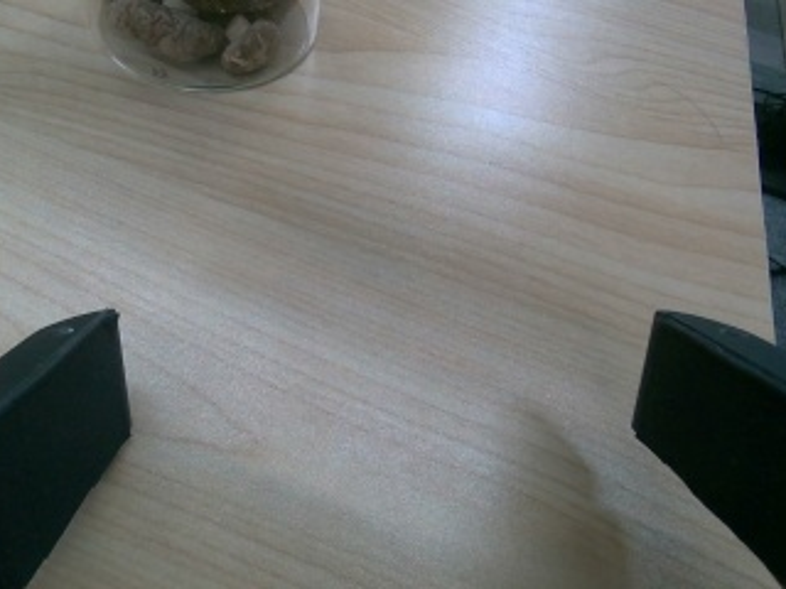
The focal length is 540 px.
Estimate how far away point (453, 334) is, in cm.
11.4
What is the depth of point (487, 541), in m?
0.09
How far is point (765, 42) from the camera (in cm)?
141.2
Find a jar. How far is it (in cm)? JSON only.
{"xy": [192, 42], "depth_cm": 13.2}
